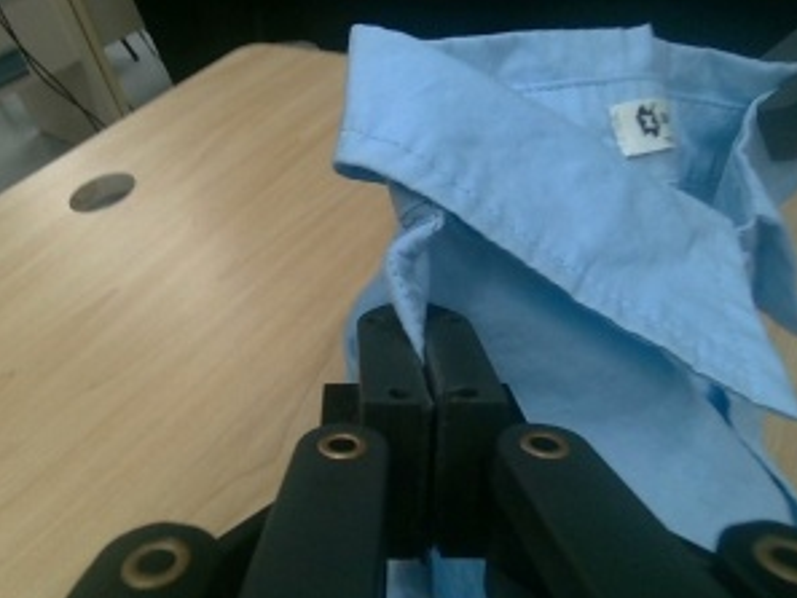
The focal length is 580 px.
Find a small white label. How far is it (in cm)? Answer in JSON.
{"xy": [640, 116], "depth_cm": 14.9}
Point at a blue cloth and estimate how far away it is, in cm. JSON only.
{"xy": [607, 256], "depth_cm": 11.0}
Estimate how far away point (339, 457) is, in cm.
7.0
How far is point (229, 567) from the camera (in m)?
0.06
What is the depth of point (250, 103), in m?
0.49
